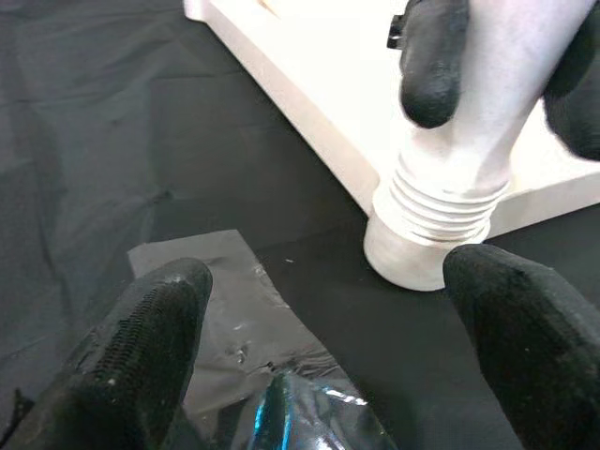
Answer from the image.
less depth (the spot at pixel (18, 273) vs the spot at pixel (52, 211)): the spot at pixel (18, 273)
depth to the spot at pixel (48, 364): 0.17 m
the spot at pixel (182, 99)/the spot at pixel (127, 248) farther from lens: the spot at pixel (182, 99)
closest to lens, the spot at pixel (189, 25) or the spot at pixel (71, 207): the spot at pixel (71, 207)
